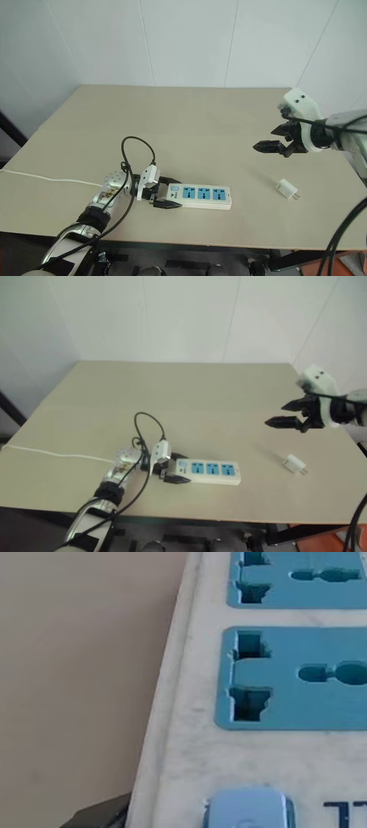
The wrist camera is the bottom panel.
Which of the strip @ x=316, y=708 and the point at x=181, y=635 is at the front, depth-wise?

the strip @ x=316, y=708

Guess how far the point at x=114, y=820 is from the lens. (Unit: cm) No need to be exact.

around 8 centimeters

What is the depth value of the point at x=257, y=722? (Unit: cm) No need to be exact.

around 9 centimeters

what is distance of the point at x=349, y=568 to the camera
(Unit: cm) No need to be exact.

around 14 centimeters

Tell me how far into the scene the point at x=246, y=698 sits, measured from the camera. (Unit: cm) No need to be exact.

around 10 centimeters

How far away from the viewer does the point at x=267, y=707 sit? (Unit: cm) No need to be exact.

around 10 centimeters

